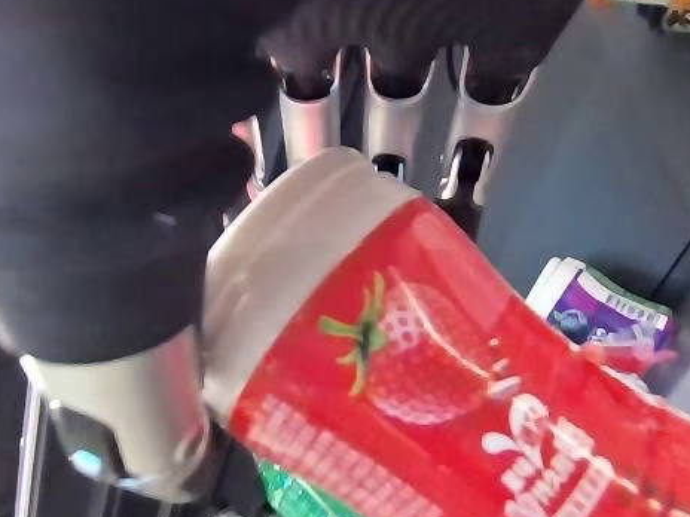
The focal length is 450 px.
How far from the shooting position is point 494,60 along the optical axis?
89 millimetres

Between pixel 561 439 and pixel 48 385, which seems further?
pixel 561 439

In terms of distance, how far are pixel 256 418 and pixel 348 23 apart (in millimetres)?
68

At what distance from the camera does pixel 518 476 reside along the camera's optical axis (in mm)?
93

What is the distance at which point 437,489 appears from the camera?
0.089m

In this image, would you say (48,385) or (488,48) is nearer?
(48,385)

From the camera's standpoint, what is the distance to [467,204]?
141 mm

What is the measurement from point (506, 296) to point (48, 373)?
0.288 feet

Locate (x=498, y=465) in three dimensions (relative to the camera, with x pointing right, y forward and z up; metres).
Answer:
(0.030, 0.091, -0.041)

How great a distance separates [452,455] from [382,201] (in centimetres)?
5.0

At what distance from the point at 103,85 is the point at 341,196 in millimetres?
51

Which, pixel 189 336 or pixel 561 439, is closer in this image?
pixel 189 336

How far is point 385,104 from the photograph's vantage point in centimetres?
12.4

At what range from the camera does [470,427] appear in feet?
0.284

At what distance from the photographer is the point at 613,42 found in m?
0.392

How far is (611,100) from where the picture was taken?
0.393m

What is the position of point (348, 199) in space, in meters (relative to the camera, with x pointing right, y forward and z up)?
(0.001, 0.086, 0.011)

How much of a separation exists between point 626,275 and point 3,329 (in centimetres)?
43.3

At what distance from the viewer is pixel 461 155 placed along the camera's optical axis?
0.135 meters

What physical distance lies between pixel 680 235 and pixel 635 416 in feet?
1.095

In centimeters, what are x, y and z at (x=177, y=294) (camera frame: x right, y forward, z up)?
(-2.2, 5.9, -0.5)
